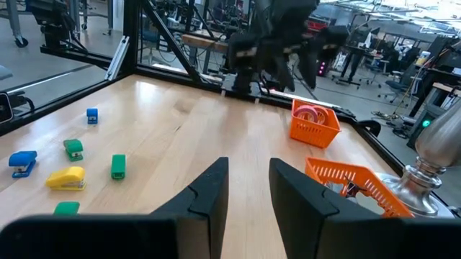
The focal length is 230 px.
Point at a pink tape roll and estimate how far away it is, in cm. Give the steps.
Location: (310, 114)
Endpoints: (296, 109), (317, 115)
Size in pixels = √((317 - 296)² + (115 - 109)²) = 22 px
Real size ≈ 5.6 cm
Depth = focal length × real size / size in pixels = 230 × 5.6 / 22 = 58.5 cm
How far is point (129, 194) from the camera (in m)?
0.29
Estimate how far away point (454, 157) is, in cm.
30.9
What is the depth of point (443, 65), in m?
3.11
